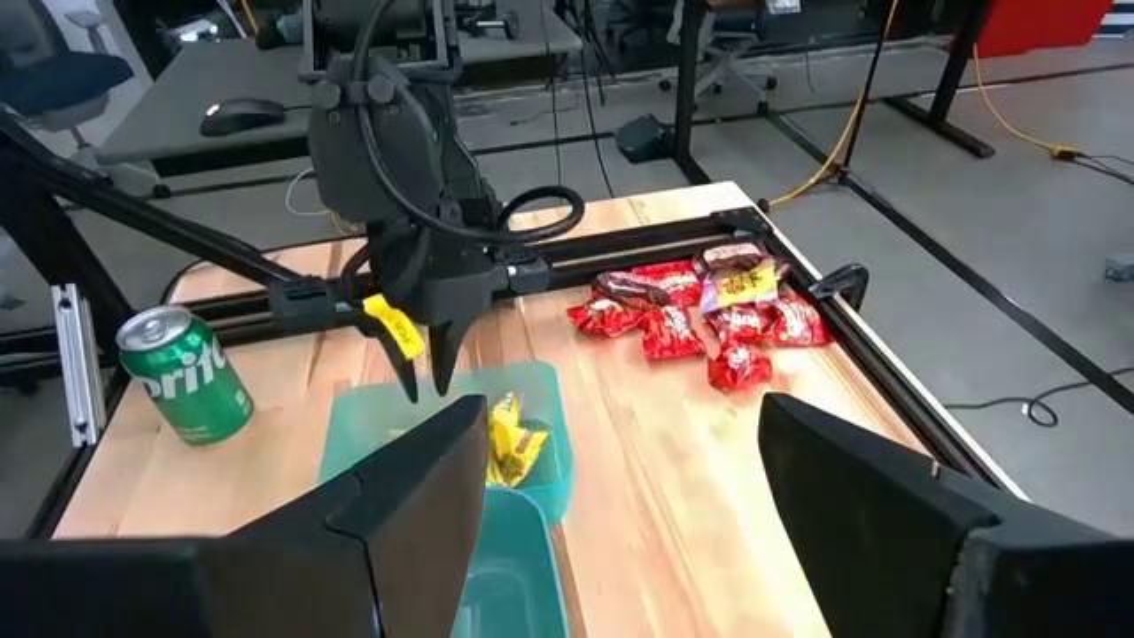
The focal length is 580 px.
- closer to viewer the red candy packet @ 670,342 vs the yellow candy packet @ 518,442: the yellow candy packet
- the red candy packet @ 670,342 grasp width: 4.9cm
